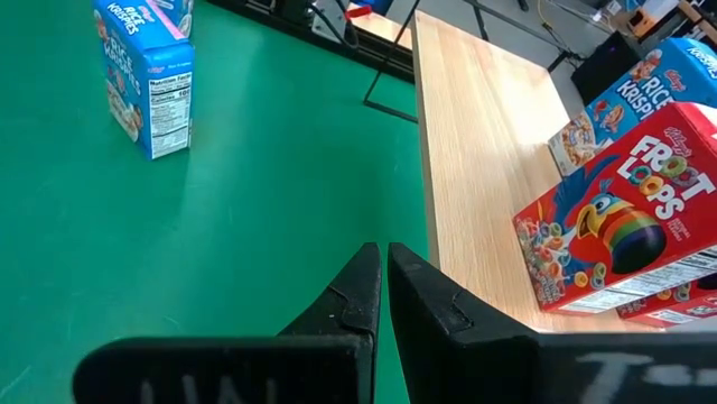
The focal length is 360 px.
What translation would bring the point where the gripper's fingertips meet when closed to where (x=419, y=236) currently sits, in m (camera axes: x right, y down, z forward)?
(0.063, 0.024, 0.316)

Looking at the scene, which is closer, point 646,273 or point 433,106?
point 646,273

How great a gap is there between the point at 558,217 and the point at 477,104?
155 mm

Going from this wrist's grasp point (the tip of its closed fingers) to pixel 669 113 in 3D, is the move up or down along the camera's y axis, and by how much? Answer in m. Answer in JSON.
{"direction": "up", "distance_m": 0.062}

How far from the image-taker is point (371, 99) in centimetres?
53.2

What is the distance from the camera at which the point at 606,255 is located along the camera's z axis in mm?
200

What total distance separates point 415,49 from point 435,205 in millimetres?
202

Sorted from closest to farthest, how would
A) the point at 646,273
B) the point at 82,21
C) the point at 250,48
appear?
the point at 646,273 < the point at 82,21 < the point at 250,48

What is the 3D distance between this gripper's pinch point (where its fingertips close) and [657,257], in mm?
154

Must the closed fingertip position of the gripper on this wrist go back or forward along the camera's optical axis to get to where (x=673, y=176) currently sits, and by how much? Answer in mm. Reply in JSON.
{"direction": "forward", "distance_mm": 69}

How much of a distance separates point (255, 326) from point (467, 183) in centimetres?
20.6

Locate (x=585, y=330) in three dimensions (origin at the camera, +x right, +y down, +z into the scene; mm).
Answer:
(151, 86, 238)

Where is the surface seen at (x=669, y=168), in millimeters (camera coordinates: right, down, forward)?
(157, -15, 180)

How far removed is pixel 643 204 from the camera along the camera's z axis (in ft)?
0.614

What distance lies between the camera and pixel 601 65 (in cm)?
287.7

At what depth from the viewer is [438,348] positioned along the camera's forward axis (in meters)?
0.063

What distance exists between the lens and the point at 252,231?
0.347 m

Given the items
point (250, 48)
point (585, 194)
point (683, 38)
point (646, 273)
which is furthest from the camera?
point (250, 48)

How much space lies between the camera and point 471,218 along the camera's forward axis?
256 millimetres

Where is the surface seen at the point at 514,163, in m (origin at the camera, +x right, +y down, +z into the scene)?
(0.139, -0.032, 0.318)

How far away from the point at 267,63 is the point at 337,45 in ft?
0.406

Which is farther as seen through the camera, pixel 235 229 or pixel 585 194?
pixel 235 229

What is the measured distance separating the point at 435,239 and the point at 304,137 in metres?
0.254

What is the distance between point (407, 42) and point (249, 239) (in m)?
0.474

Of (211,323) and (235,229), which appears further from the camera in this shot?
(235,229)

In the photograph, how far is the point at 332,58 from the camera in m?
0.551

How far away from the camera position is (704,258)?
0.169 m
